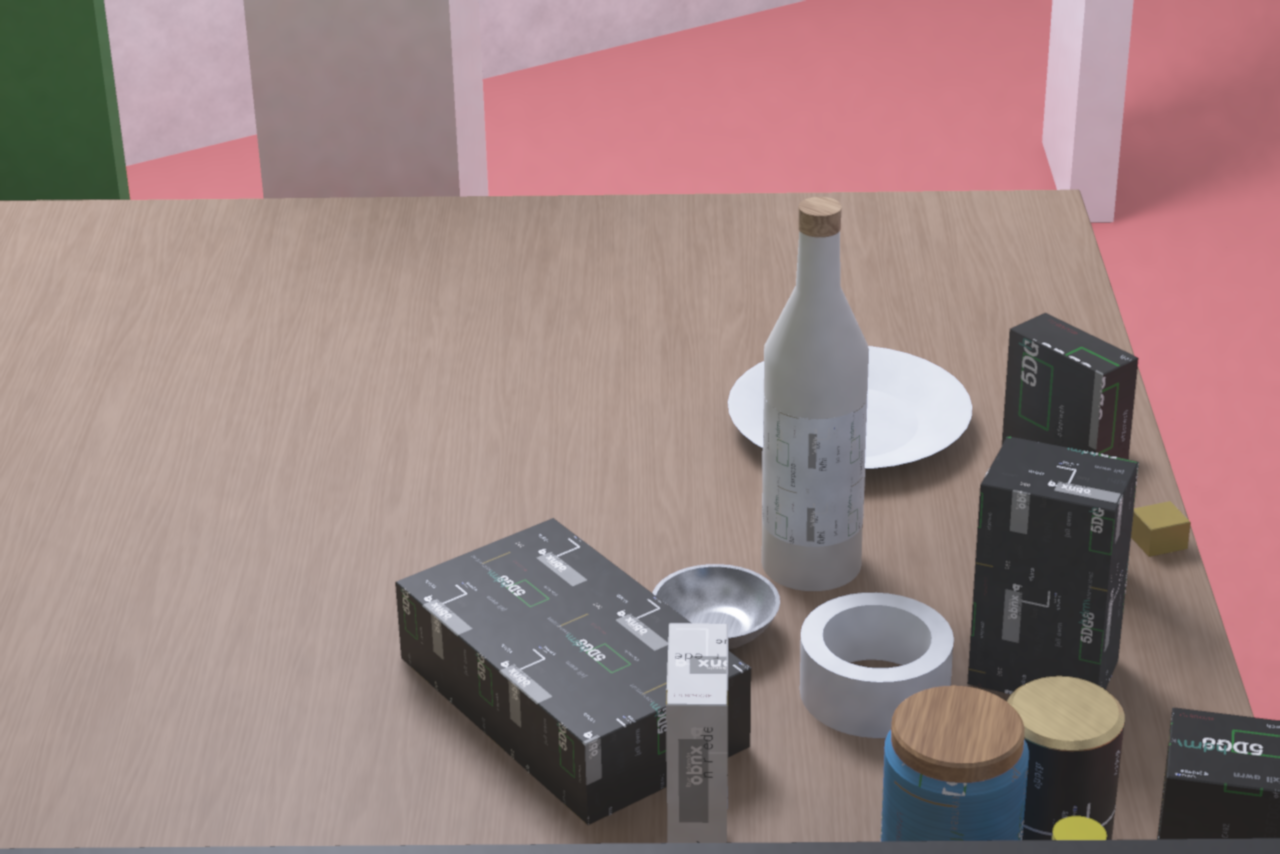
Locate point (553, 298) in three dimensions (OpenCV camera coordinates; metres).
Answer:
(-0.079, -0.117, 2.291)

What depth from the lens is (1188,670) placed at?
1794 millimetres

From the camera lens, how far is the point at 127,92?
13.586 feet

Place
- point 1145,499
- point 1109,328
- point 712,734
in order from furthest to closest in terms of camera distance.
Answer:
point 1109,328, point 1145,499, point 712,734

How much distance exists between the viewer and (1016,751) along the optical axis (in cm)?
149.8

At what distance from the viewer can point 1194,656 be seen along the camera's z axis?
1.809m

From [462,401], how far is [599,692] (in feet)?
1.708

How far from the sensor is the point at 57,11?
3.081 metres

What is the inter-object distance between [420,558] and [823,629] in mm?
344

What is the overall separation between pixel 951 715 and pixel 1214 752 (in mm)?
186

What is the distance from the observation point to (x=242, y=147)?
4.256 meters

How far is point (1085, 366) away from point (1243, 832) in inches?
19.86

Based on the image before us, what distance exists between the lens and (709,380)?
85.00 inches

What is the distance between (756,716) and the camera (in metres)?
1.756

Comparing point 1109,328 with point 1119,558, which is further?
point 1109,328

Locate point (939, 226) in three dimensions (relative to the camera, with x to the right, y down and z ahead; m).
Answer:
(0.286, -0.191, 2.405)

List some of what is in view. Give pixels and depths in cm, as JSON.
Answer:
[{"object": "can", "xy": [1069, 753], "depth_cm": 155.1}]

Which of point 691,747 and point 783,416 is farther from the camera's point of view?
point 783,416
